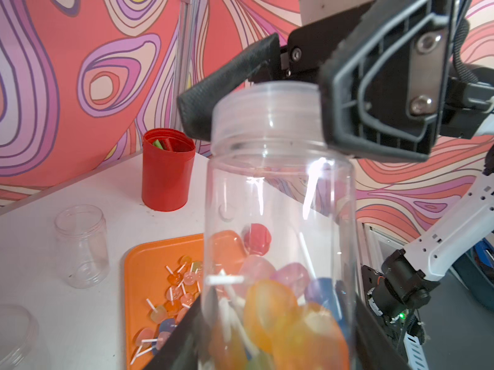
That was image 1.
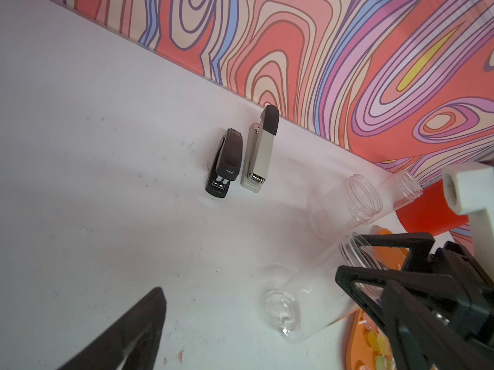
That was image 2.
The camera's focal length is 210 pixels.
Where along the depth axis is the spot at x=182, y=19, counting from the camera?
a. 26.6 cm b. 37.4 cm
b
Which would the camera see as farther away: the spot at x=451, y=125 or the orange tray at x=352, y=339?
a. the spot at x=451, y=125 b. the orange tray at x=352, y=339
a
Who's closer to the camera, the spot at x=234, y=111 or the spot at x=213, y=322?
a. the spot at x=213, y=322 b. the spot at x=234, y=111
a
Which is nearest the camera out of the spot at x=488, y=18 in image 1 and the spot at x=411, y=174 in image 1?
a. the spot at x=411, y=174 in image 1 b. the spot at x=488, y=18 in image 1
b
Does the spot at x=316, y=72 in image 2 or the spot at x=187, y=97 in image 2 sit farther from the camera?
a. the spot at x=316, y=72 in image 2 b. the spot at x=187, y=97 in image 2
a
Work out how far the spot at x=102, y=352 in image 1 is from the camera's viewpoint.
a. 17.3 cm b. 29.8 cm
b
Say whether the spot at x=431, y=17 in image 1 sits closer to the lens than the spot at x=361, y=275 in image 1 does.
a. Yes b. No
a
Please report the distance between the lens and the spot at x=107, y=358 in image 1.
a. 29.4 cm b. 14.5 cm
a
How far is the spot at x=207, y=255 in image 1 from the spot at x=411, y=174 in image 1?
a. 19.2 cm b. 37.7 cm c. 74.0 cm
c
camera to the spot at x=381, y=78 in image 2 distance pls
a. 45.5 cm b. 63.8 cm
a
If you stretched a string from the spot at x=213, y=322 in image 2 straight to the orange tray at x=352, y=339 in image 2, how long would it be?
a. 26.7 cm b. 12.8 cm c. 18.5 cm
c
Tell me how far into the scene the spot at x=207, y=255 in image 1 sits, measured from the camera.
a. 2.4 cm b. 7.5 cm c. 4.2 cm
b
